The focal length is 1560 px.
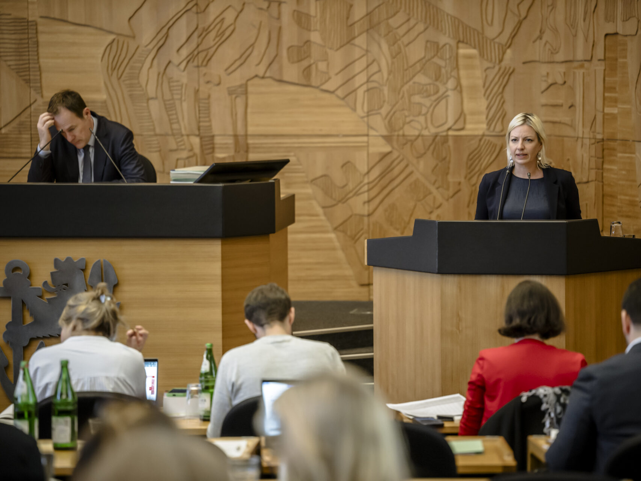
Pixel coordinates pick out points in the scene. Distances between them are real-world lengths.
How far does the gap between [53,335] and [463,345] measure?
225 cm

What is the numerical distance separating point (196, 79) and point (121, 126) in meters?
4.82

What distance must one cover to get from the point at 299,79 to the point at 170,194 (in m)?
6.13

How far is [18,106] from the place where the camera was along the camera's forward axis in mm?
14077

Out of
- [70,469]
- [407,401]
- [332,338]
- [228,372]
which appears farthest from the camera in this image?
[332,338]

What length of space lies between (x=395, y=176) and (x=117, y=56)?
108 inches

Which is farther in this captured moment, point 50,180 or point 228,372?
point 50,180

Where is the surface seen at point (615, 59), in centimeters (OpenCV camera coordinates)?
(255, -156, 1345)

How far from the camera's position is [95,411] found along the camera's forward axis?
507 cm

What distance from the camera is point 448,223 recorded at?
7303mm

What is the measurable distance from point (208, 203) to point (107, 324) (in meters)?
2.38

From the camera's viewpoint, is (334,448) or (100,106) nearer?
(334,448)

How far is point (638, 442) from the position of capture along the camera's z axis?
12.9ft

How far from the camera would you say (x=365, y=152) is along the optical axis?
46.7 ft

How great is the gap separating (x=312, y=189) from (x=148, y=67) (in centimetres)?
185

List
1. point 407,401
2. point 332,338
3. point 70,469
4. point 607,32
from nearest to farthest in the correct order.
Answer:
point 70,469 < point 407,401 < point 332,338 < point 607,32

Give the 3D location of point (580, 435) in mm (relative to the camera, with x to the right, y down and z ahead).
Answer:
(738, 553, 4428)

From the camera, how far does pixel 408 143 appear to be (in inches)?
558

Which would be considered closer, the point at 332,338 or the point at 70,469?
the point at 70,469

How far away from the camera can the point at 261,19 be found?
1401 cm

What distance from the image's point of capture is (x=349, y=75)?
1412cm

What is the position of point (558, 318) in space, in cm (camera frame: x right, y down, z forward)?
(84, 28, 552)

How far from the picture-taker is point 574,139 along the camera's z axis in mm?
13768
